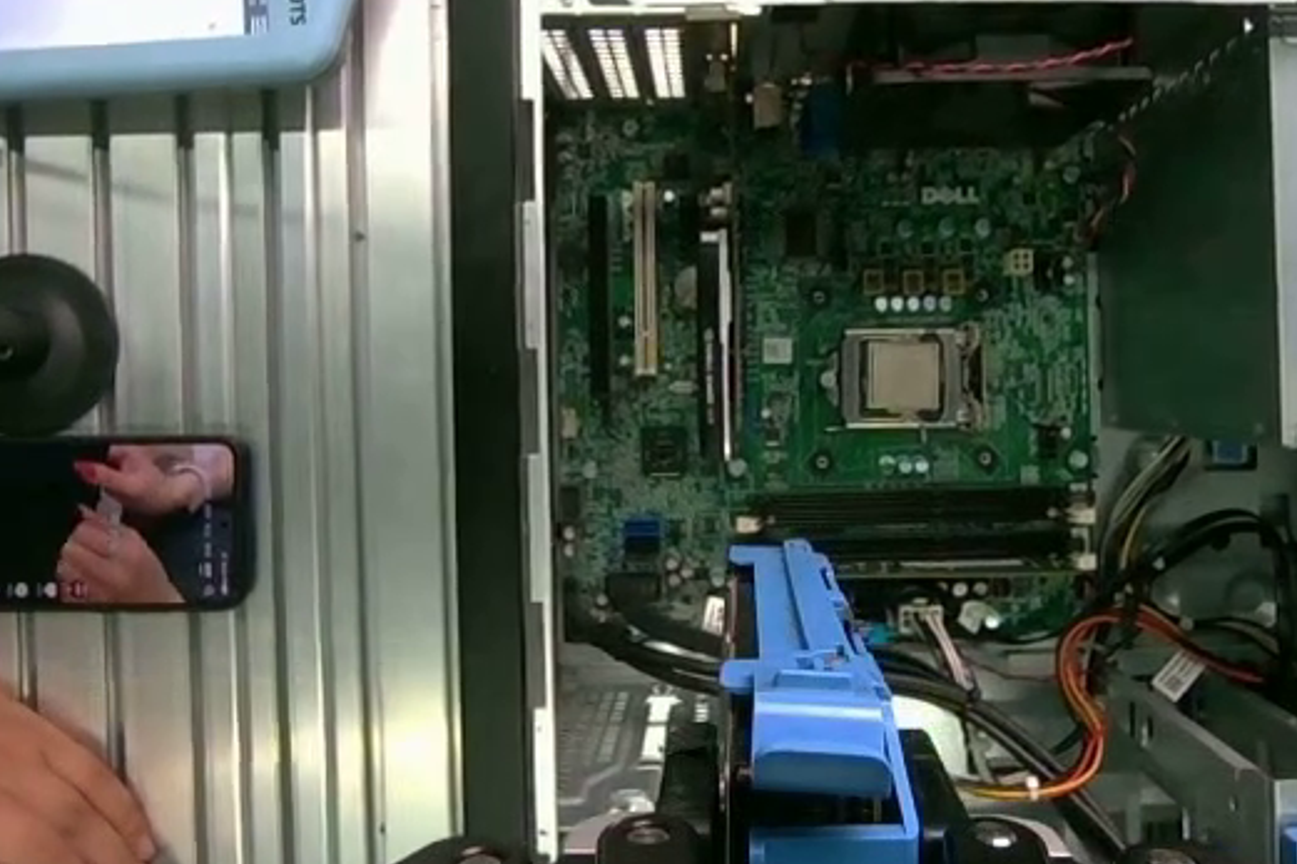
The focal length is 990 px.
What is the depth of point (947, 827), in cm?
11.4
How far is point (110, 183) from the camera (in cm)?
45.6
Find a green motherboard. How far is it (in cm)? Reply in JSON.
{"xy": [835, 339], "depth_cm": 44.8}
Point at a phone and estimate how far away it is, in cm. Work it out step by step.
Location: (138, 519)
Opposite edges: (102, 439), (102, 608)
Apparent span = 608 - 439 = 169 px
Physical span ≈ 7.7 cm
Depth = focal length · physical span / apparent span = 990 · 7.7 / 169 = 45.1 cm
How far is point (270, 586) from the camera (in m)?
0.456
